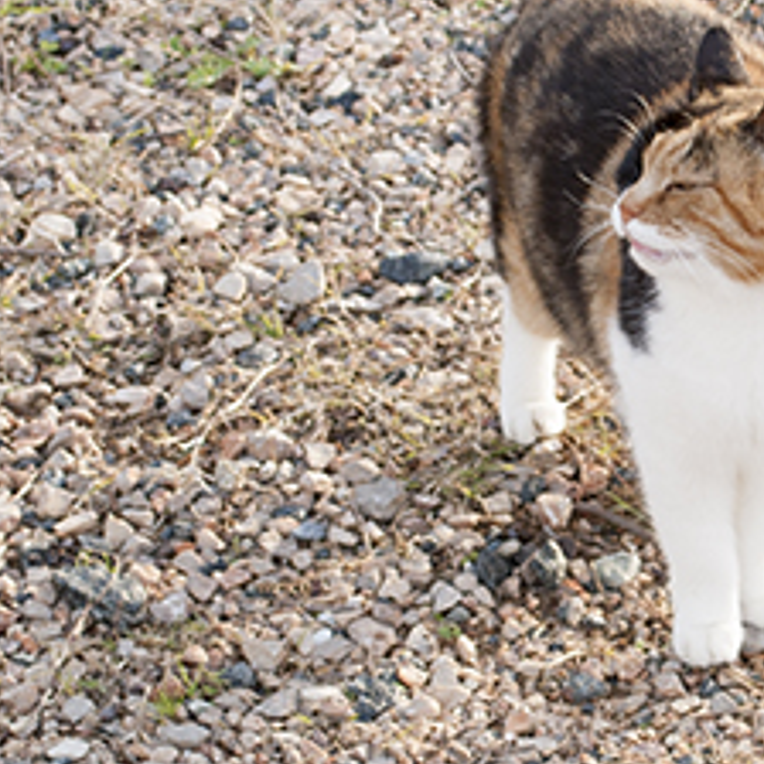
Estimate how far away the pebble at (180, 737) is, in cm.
361.9
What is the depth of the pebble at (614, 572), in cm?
412.5
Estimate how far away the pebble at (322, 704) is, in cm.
371.1
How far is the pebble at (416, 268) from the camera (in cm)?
492.2
